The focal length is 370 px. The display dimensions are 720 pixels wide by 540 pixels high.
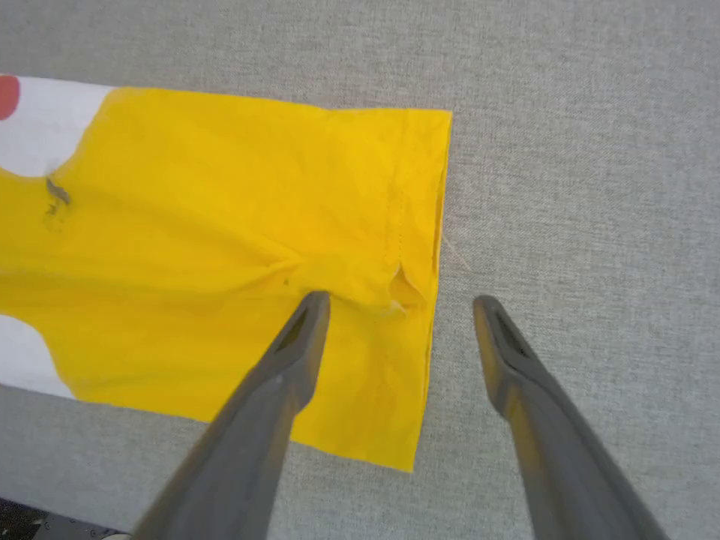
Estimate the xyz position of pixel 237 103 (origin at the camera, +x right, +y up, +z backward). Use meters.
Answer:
(-0.049, 0.066, -0.150)

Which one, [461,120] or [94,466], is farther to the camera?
[94,466]

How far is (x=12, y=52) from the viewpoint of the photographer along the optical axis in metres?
0.177

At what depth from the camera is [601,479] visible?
0.054 metres

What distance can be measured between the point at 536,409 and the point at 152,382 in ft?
0.469

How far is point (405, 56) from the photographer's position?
5.95 inches

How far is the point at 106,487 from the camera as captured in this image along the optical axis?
0.549ft

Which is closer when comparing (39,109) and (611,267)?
(611,267)

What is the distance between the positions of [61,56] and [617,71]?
0.806ft

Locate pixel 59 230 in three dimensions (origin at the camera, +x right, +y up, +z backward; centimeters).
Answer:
(-12.5, 1.6, -15.9)

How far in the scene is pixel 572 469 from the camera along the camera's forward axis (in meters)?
0.057

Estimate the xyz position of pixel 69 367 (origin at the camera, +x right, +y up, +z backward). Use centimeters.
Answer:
(-11.6, -3.9, -15.3)

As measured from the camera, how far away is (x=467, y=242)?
0.143 meters

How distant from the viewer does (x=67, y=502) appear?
0.171m

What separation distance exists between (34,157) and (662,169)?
0.259 metres

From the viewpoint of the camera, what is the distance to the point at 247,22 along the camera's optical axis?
160 mm

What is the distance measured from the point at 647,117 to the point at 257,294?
17.0 cm

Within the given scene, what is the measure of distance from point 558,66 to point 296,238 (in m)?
0.127

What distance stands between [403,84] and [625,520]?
0.152 metres

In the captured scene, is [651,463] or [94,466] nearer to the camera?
[651,463]

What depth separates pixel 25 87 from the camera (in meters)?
0.161
